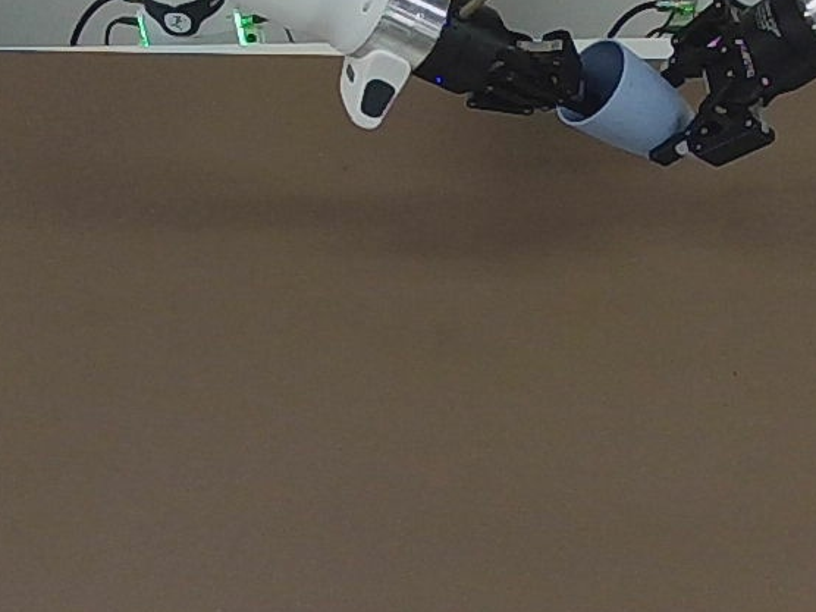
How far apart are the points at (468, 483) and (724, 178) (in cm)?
50.3
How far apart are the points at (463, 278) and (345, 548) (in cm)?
32.4
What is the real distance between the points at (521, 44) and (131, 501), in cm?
57.6
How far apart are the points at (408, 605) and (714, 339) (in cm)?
42.8
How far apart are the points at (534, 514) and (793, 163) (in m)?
0.561
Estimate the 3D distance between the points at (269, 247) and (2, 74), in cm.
48.0
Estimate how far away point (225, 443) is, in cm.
91.6
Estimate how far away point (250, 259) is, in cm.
104.4
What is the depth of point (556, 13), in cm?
201.1
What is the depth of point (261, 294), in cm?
101.7
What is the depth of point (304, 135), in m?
1.153
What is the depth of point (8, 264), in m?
1.030
